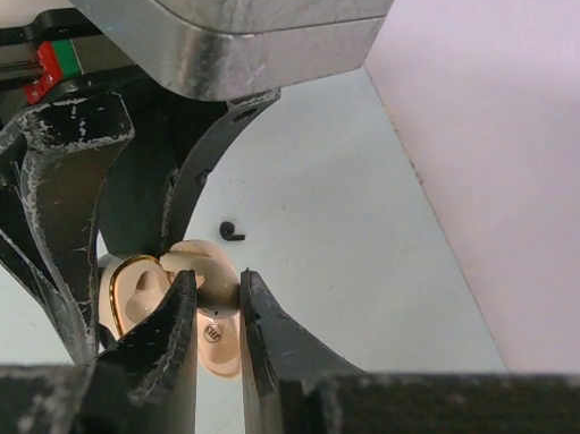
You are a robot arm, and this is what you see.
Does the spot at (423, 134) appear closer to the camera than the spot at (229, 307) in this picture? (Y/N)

N

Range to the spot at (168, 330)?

About 9.3 centimetres.

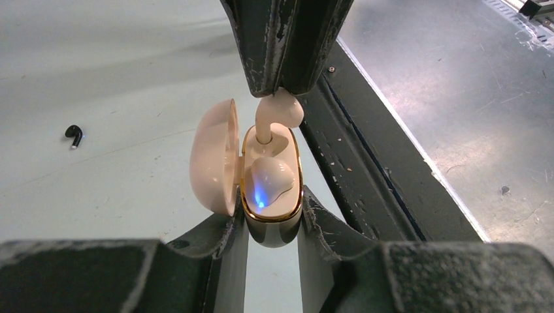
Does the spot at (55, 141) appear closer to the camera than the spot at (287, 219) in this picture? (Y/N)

N

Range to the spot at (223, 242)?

About 7.8 centimetres.

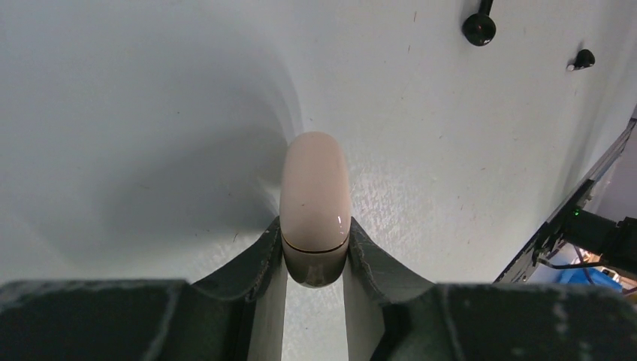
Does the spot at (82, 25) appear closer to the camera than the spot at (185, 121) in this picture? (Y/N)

Y

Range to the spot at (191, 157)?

About 11.2 centimetres.

